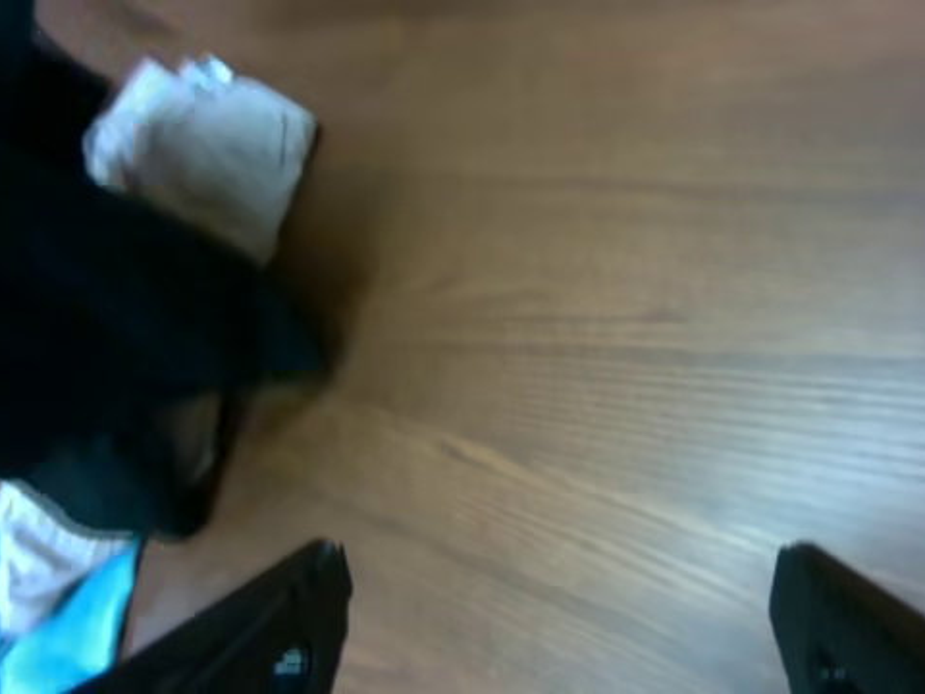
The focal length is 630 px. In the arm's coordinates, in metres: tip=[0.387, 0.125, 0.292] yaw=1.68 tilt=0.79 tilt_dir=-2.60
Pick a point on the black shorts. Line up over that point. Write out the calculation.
Black shorts: pixel (81, 330)
Spot straight below the gripper: (762, 535)
Offset right in the picture ≈ -0.384 m
Offset up in the picture ≈ 0.118 m
Picture right, in the arm's axes = (cos(yaw), sin(yaw)) = (cos(1.68), sin(1.68)) = (-0.109, 0.994)
Picture up, in the arm's axes = (-sin(yaw), cos(yaw)) = (-0.994, -0.109)
Move = offset right × picture right + offset up × picture up = -0.384 × (-0.109, 0.994) + 0.118 × (-0.994, -0.109) = (-0.075, -0.395) m
Target = tip + move = (0.387, 0.125) + (-0.075, -0.395) = (0.312, -0.270) m
Length of the move = √((-0.075)² + (-0.395)²) = 0.402 m
Lined up before the move (within 0.02 m)? 0.402 ≥ 0.02, so no
